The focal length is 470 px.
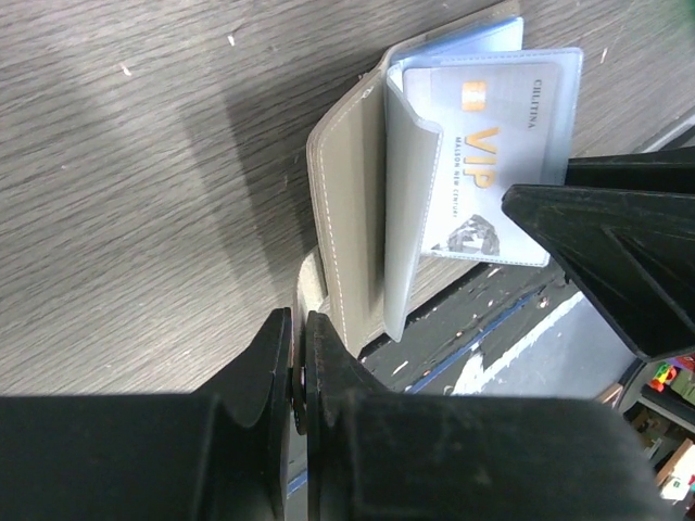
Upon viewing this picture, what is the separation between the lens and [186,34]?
0.134 meters

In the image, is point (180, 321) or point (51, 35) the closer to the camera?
point (51, 35)

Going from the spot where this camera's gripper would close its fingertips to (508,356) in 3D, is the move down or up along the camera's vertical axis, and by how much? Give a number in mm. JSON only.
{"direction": "down", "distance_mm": 62}

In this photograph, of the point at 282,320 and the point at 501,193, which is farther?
the point at 501,193

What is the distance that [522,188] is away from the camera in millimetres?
184

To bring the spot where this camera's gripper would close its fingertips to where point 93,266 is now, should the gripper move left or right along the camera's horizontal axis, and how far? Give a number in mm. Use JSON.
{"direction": "left", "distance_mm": 65}

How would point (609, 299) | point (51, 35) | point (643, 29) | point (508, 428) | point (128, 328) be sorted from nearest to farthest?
point (508, 428) → point (51, 35) → point (128, 328) → point (609, 299) → point (643, 29)

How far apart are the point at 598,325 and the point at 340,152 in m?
0.492

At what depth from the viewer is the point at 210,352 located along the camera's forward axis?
7.60 inches

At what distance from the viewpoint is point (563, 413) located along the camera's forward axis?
35 mm

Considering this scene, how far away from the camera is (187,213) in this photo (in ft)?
0.521

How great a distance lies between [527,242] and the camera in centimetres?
20.6

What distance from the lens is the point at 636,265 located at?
0.578ft

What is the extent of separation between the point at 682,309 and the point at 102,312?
20.3cm

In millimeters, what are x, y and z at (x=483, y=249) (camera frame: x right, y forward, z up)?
(58, 209, 5)

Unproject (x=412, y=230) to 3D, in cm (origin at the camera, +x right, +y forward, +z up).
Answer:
(2.1, 16.2, 1.0)

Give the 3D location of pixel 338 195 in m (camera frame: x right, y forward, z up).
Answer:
(-0.003, 0.148, 0.020)

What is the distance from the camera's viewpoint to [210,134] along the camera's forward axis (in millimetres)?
152

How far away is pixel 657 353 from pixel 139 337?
190 mm

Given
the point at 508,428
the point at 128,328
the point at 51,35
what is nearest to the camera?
the point at 508,428

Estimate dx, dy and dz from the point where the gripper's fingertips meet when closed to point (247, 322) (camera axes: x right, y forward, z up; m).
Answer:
(-0.026, 0.051, -0.008)

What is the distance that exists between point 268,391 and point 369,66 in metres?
0.144

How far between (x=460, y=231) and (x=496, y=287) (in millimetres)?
145

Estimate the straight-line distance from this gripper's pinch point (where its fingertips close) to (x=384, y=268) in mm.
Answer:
48

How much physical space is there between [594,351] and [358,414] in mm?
617

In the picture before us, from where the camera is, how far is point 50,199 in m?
0.128

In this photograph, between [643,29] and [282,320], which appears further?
[643,29]
